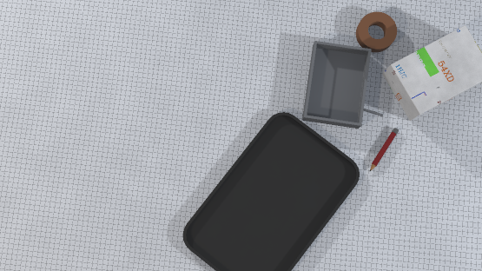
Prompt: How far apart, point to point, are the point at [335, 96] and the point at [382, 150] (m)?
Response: About 0.12 meters.

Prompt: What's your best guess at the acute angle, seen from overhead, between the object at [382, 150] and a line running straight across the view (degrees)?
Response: About 57 degrees.

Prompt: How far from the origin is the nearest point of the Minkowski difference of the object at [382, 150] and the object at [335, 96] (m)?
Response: About 0.05 meters.

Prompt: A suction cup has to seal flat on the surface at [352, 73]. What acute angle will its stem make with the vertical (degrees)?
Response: About 0 degrees.

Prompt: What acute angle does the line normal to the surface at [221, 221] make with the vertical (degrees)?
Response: About 0 degrees.

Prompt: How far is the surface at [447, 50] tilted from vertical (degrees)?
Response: About 90 degrees.

